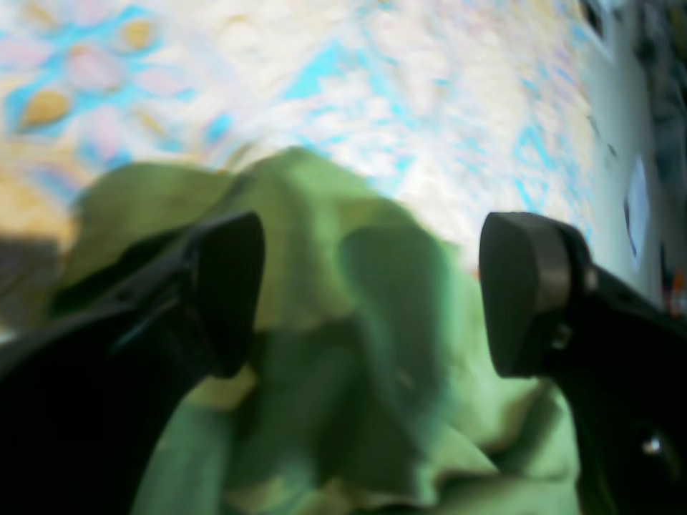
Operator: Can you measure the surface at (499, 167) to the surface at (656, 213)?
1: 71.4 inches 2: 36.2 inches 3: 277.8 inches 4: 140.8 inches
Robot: 2
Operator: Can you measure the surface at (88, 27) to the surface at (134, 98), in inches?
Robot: 1.0 inches
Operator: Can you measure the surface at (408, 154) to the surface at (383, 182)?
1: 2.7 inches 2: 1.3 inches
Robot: 2
